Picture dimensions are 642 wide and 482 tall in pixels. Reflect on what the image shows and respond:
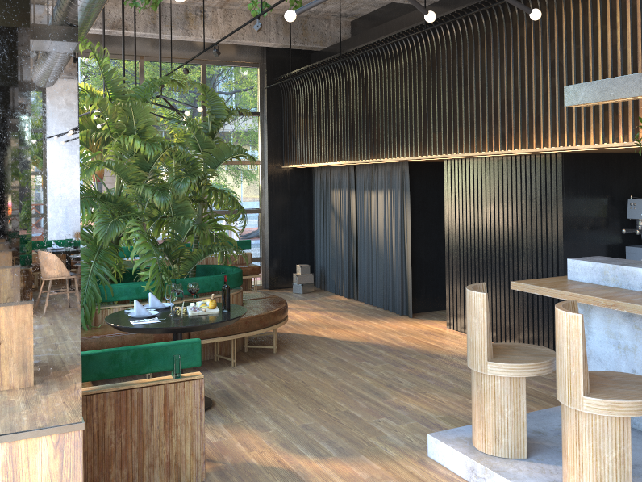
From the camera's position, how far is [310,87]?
10.8 m

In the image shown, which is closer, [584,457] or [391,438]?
[584,457]

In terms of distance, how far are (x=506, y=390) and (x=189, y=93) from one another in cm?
862

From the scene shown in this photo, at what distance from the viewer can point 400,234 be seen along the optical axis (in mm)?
9433

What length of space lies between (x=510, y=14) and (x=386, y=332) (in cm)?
396

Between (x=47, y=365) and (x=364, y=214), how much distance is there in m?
7.51

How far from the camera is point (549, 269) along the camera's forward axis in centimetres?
693

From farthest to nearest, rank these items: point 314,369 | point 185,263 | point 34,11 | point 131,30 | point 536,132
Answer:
point 131,30, point 185,263, point 314,369, point 536,132, point 34,11

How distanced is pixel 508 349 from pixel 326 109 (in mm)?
6533

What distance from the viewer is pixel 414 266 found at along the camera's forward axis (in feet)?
31.5

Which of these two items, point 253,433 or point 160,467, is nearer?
point 160,467

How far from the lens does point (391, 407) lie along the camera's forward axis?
5789 millimetres

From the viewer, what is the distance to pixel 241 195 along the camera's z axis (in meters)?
12.0

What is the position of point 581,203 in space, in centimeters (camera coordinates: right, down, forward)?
(253, -35, 680)

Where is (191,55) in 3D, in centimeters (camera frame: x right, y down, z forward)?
(-208, -297, 1142)

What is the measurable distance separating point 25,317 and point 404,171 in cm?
669

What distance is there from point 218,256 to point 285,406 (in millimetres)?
3357

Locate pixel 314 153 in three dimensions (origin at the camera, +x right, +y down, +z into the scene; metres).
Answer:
(-0.09, -1.32, 10.82)

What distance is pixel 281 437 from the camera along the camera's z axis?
5.23m

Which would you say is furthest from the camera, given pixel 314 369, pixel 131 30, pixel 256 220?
pixel 256 220

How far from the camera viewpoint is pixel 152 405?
438 centimetres

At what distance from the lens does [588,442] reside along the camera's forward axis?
3583mm

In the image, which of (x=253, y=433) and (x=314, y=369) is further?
(x=314, y=369)
